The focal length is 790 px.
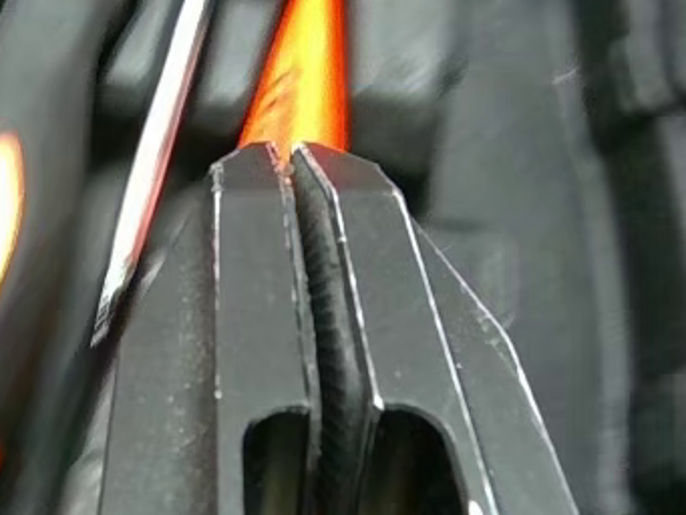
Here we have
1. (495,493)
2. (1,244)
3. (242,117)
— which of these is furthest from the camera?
(242,117)

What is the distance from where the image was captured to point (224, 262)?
0.067m

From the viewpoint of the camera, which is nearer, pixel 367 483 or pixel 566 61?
pixel 367 483

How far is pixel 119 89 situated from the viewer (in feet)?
0.395

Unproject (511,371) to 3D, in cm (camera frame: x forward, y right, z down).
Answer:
(6.7, 1.3, 0.9)

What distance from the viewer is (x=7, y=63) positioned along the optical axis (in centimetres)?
11.0

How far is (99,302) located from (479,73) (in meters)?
0.089

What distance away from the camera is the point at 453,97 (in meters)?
0.150

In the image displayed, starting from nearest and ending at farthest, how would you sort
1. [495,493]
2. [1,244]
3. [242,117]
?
[495,493] → [1,244] → [242,117]

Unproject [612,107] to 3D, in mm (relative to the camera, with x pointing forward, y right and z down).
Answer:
(156, 51, -29)

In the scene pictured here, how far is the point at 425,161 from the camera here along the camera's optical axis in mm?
140

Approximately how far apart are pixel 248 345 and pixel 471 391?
0.018m

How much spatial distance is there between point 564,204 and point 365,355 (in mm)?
94

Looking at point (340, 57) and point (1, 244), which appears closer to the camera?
point (1, 244)

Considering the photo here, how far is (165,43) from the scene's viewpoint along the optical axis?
128 mm

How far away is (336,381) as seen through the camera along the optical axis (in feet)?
0.208

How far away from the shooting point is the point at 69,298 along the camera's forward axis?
0.335 feet

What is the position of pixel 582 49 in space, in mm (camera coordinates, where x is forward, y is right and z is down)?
(166, 49, -43)

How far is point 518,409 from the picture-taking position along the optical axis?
6.4 cm

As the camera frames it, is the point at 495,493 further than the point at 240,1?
No

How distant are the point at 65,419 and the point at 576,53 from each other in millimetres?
124

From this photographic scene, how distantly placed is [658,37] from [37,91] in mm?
123

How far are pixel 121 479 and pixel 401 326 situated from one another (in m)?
0.025
